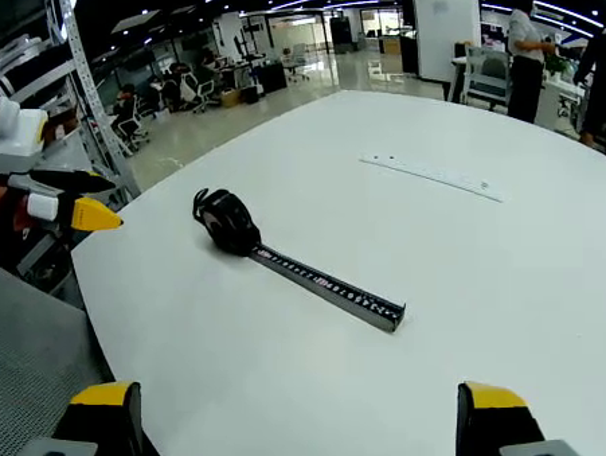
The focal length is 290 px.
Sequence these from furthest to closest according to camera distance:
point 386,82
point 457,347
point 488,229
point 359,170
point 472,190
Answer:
point 386,82
point 359,170
point 472,190
point 488,229
point 457,347

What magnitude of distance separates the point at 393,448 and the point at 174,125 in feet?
17.35

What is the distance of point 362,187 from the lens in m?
0.50

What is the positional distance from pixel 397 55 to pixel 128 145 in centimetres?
529.0

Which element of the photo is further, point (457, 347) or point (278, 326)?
point (278, 326)

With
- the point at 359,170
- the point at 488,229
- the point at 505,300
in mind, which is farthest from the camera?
the point at 359,170

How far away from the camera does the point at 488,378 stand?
20.8cm

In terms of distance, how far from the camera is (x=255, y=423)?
0.22 metres

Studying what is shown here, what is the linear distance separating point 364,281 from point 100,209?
0.985 ft

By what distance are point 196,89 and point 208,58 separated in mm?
996

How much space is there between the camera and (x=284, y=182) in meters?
0.56

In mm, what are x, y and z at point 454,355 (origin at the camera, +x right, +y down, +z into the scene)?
(155, 124, 237)

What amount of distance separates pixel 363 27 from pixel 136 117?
16.584ft

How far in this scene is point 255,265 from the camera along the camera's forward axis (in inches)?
15.19

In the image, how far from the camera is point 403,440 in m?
0.18

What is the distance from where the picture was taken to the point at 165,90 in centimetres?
490.3

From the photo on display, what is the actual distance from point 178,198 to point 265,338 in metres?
0.43

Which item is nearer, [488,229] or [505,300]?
[505,300]

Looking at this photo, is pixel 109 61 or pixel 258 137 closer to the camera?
pixel 258 137

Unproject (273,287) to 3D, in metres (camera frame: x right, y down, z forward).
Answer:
(-0.037, 0.074, 0.350)

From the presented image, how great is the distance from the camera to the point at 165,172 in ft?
9.25

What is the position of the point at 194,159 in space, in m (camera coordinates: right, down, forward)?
(-1.181, -0.771, 2.917)

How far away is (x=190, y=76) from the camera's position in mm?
4631
